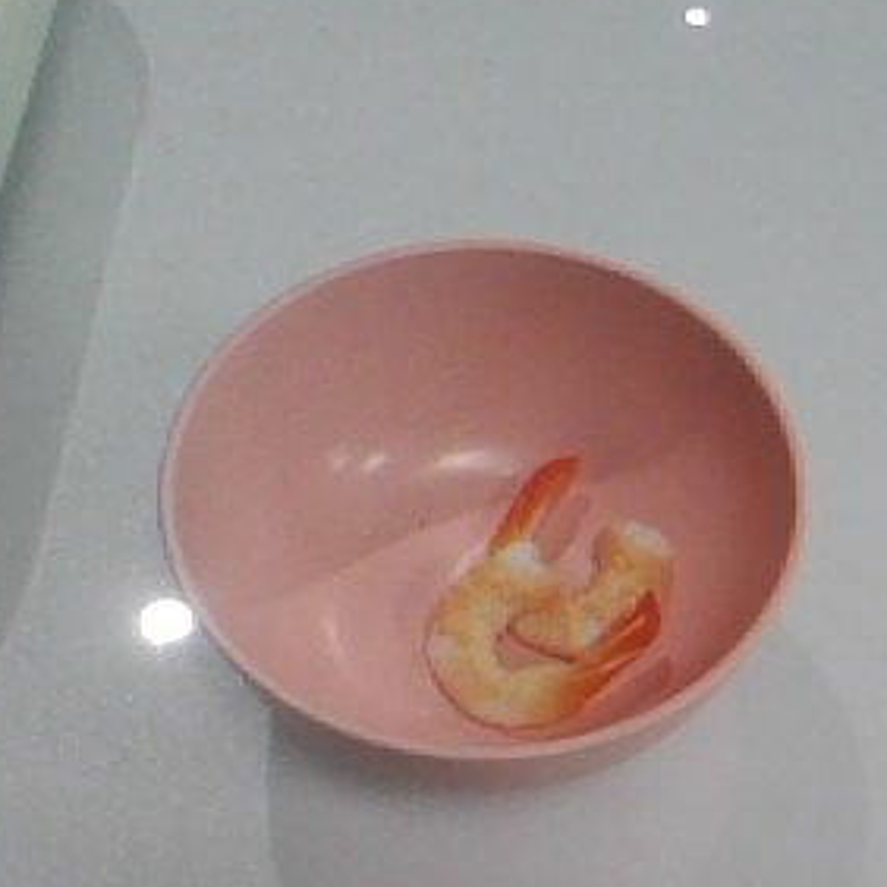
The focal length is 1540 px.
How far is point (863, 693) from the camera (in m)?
0.370
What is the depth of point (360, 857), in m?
0.342
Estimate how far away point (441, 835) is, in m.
0.346
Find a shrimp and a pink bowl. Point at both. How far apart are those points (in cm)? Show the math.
Shrimp: pixel (517, 696), depth ≈ 34.9 cm
Pink bowl: pixel (353, 441), depth ≈ 36.6 cm
Difference in the image plane ≈ 7.2 cm
Depth difference = 36.6 - 34.9 = 1.7 cm
Total distance = √(difference in the image plane² + depth difference²) = √(7.2² + 1.7²) = 7.4 cm
